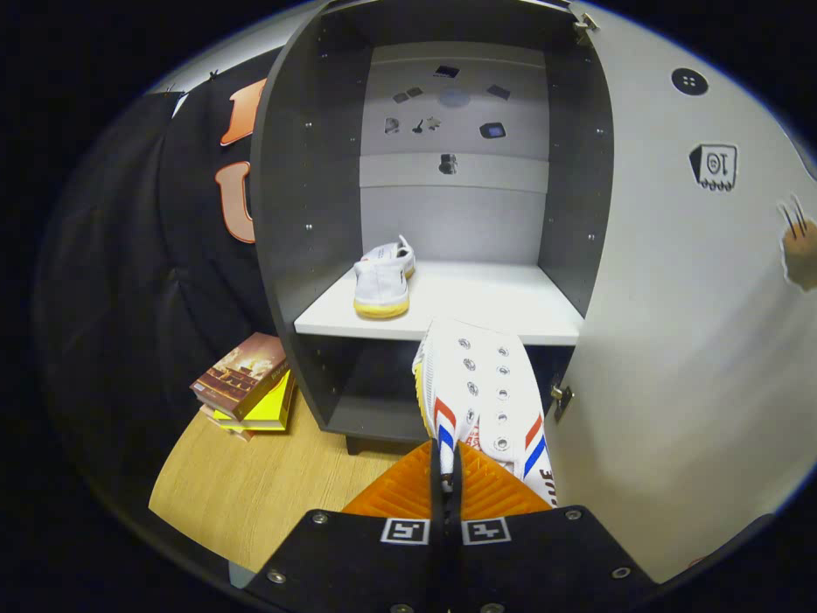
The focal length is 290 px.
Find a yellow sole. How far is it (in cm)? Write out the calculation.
Position in the image: (372, 311)
Edge pixels: (355, 310), (408, 307)
Apparent span = √((408 − 355)² + (310 − 307)²) = 53 px
Real span ≈ 5.4 cm
Depth = focal length × real span / apparent span = 290 × 5.4 / 53 = 29.5 cm
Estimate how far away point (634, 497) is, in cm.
15.2
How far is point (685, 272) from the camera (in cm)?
13.5
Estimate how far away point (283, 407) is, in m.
0.455
